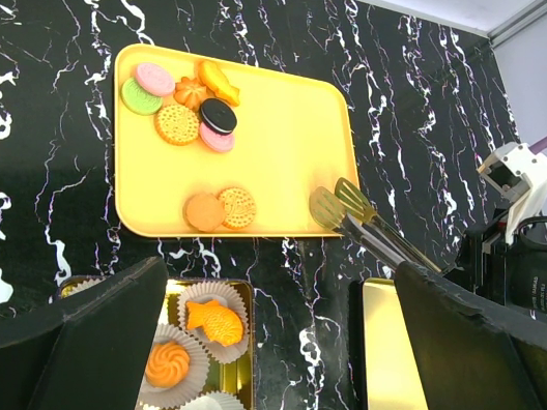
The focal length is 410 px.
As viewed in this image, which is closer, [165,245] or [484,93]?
[165,245]

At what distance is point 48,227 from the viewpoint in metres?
0.378

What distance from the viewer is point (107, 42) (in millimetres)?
456

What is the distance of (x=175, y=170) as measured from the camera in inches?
17.56

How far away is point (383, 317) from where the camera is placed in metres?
0.518

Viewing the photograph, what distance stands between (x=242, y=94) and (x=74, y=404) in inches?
18.33

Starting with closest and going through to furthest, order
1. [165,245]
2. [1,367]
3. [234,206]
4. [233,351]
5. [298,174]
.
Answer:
[1,367]
[233,351]
[165,245]
[234,206]
[298,174]

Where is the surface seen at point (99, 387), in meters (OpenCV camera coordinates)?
(-0.043, 0.045, 0.098)

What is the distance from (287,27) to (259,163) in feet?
0.739

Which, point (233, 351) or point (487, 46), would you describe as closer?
point (233, 351)

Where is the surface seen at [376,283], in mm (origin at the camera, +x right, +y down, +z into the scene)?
(136, 103, 526)

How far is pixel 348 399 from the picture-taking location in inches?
18.28

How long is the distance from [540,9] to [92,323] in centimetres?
99.4

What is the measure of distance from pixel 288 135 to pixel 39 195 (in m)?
0.292

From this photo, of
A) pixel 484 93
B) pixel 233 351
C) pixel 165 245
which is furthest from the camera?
pixel 484 93

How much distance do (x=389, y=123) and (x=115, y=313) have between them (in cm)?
58.6

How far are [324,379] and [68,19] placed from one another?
48.9 centimetres

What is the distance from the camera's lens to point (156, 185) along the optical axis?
1.419 ft

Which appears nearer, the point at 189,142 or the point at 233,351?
the point at 233,351

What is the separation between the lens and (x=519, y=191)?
1.000 ft

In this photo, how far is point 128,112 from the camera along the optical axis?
0.441 meters

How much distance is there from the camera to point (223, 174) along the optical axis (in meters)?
0.471

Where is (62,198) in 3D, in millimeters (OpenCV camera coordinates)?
(-201, -6, 390)
